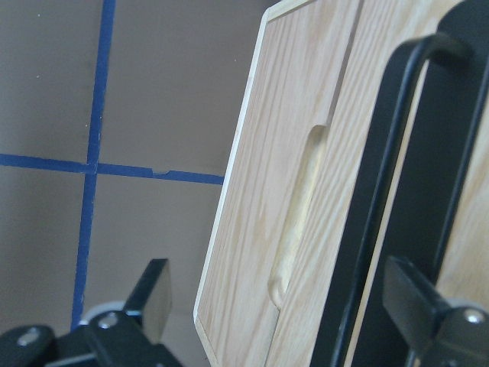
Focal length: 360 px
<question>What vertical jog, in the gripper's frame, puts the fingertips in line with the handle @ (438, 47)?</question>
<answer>Up 9.2 cm</answer>
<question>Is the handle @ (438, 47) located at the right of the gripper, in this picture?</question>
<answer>Yes</answer>
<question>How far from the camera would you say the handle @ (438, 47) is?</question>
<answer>13.0 cm</answer>
